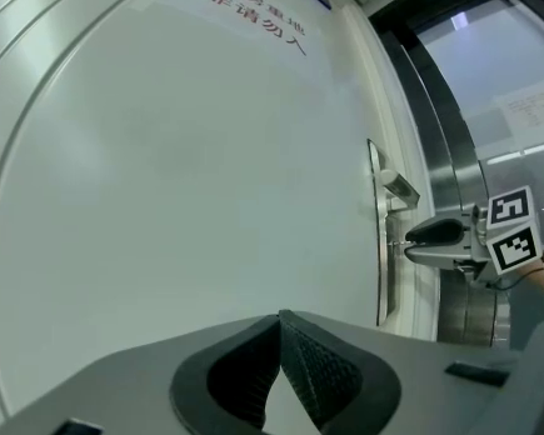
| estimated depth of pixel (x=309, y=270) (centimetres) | 19.1 |
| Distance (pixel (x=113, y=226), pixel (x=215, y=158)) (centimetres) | 9.3 |
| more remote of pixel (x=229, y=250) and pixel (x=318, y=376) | pixel (x=229, y=250) |
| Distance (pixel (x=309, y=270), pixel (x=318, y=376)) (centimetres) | 12.4 |
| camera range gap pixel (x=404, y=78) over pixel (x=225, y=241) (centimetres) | 49.9 |
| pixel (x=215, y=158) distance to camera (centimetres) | 15.2 |
